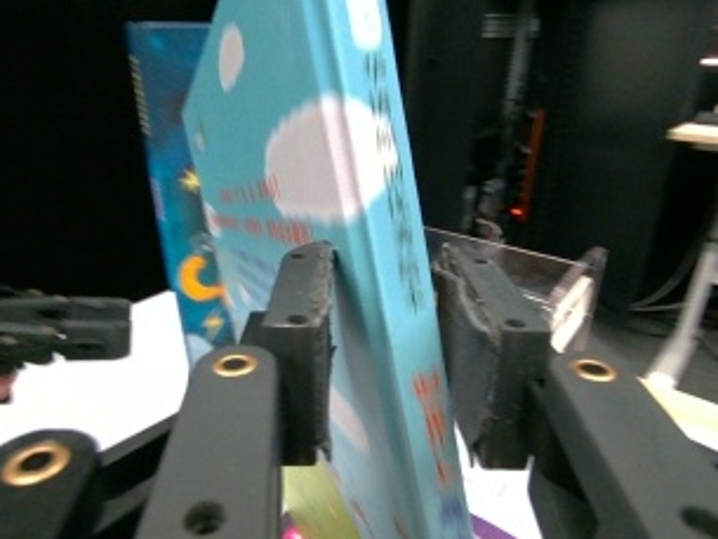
How far is the spot at 707,278 from me, looking through this camera (metres)? Tell me briefly.
In camera coordinates, the spot at 707,278 has a depth of 1.63 m.

What's the camera's distance to the spot at 509,215 (metres)? Tell me briefly.
From where the picture was taken, the spot at 509,215 is about 2.05 m away.

Need to know if the spot at 540,356 is further from the camera than the spot at 592,43. (Y/N)
N

Report the depth value at the spot at 100,340. Use metres. Tell me briefly.
Along the camera's viewing axis, the spot at 100,340 is 0.29 m out.

